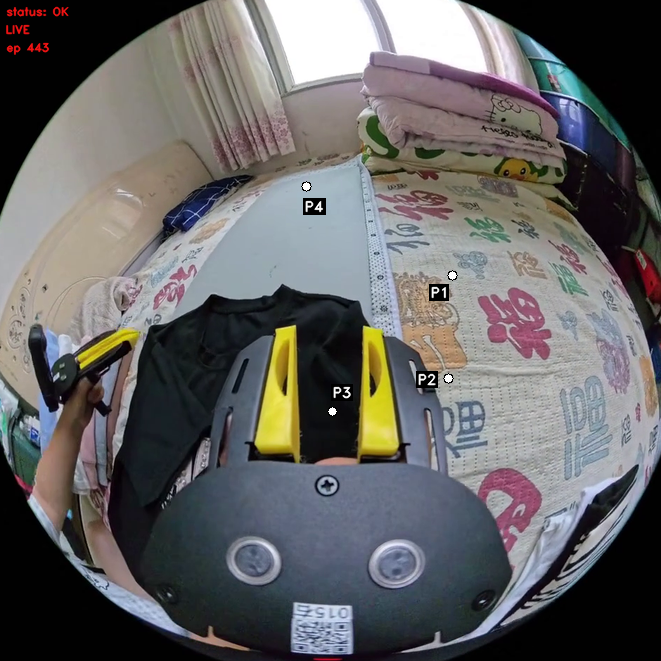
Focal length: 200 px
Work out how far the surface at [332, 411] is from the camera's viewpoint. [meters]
Approx. 0.253 meters.

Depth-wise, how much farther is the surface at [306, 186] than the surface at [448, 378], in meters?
Approx. 0.562 meters.

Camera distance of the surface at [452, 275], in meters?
Approx. 0.361 meters.

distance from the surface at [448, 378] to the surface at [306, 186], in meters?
Approx. 1.003 meters.

